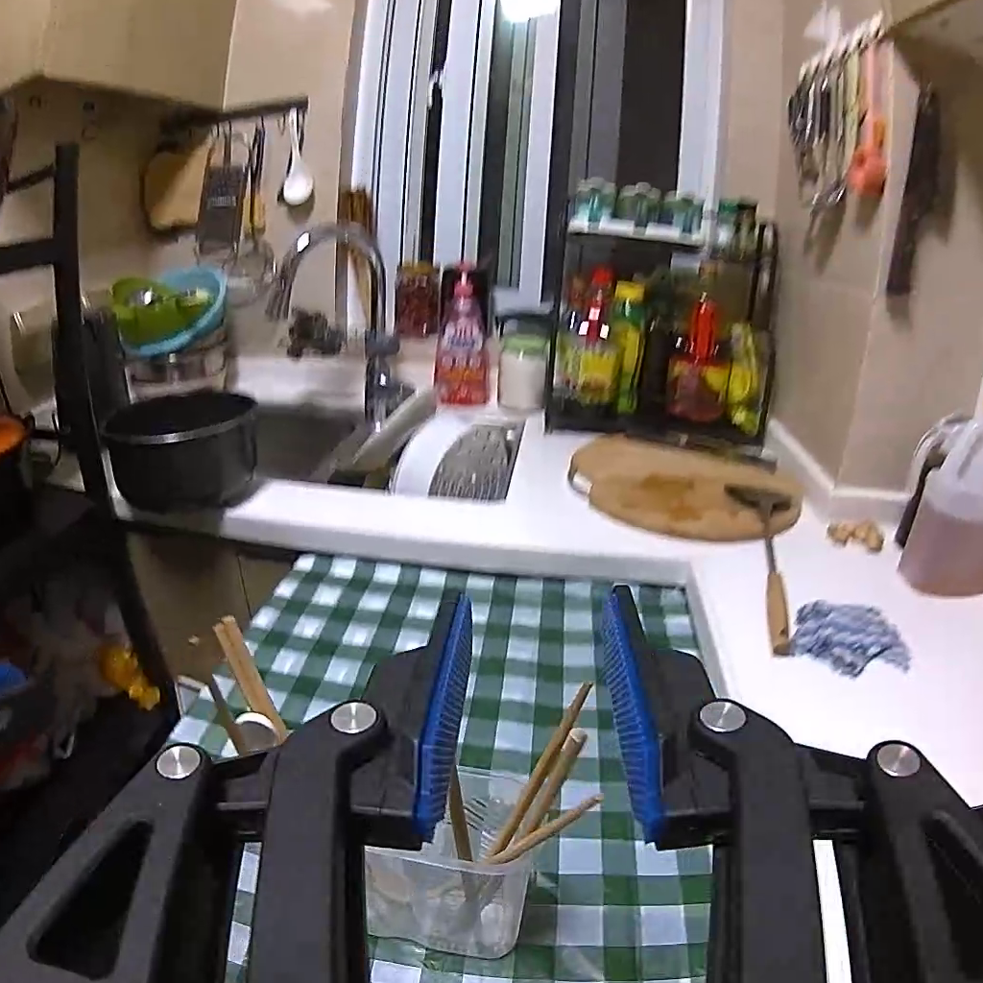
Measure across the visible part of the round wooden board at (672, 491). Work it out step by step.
Real size: about 33.0 cm
Endpoints: (571, 469), (796, 519)
Size in pixels = sqrt((796 - 571)^2 + (519 - 469)^2) = 230 px
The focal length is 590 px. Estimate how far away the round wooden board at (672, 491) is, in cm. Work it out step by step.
Depth = focal length * real size / size in pixels = 590 * 33.0 / 230 = 84.7 cm
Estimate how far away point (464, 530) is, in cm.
70.3
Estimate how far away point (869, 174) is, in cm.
58.9
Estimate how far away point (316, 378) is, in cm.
120.7
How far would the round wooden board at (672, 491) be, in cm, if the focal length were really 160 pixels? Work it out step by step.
Depth = focal length * real size / size in pixels = 160 * 33.0 / 230 = 23.0 cm
